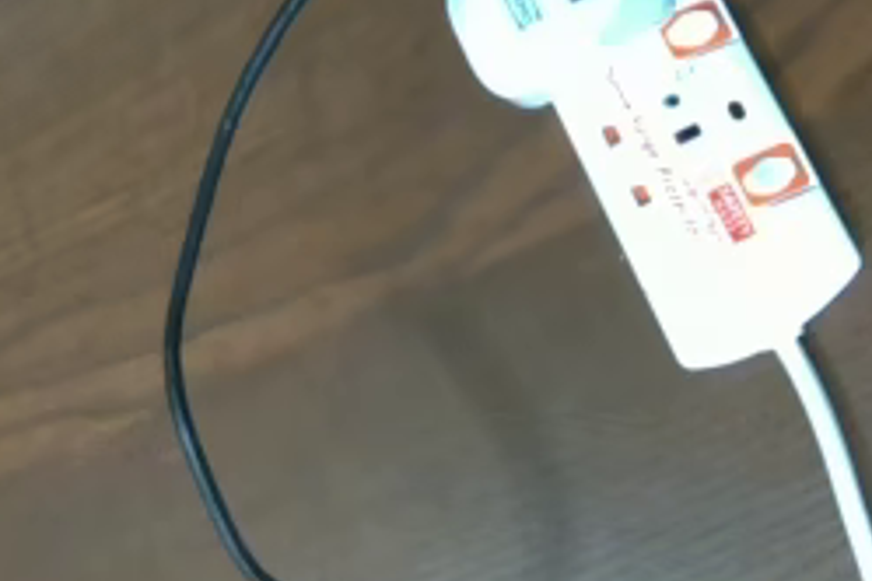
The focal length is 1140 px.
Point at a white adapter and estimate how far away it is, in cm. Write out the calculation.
Position in the image: (600, 36)
Endpoints: (661, 319), (842, 221)
Size in pixels = sqrt((842 - 661)^2 + (319 - 221)^2) = 206 px
Physical size ≈ 6.6 cm
Distance = focal length * physical size / size in pixels = 1140 * 6.6 / 206 = 36.5 cm
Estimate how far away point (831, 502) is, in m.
0.366
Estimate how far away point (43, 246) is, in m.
0.479
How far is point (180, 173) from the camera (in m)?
0.461
